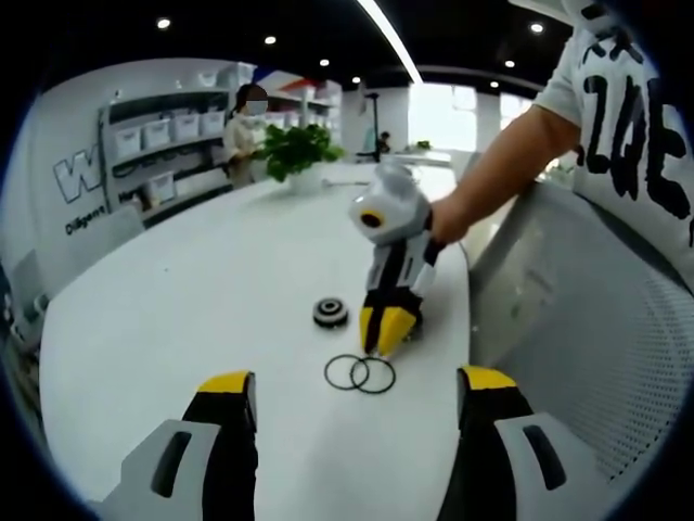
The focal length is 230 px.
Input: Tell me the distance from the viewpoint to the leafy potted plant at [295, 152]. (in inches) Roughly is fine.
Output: The camera is separated from the leafy potted plant at [295, 152] by 30 inches.
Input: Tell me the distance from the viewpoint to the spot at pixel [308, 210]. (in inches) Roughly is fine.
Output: The camera is separated from the spot at pixel [308, 210] by 27 inches.
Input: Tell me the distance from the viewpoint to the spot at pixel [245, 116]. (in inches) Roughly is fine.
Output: The camera is separated from the spot at pixel [245, 116] by 53 inches.
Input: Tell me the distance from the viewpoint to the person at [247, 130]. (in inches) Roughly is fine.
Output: The camera is separated from the person at [247, 130] by 54 inches.
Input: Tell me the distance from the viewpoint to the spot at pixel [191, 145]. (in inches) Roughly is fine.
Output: The camera is separated from the spot at pixel [191, 145] by 70 inches.
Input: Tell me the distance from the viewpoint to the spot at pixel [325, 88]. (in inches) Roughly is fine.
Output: The camera is separated from the spot at pixel [325, 88] by 134 inches.
